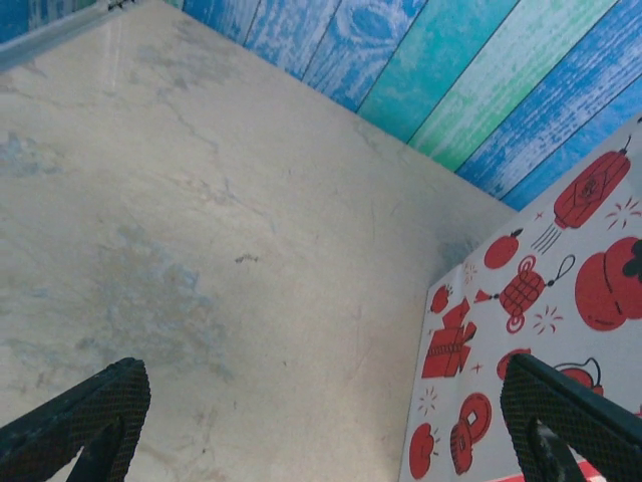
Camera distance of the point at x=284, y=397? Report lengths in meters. 0.285
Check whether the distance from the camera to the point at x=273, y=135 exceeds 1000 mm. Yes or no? no
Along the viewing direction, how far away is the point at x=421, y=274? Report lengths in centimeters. 43.8
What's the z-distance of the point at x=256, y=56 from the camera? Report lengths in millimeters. 551
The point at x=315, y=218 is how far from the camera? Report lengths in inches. 16.2
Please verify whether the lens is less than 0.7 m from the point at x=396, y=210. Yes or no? yes
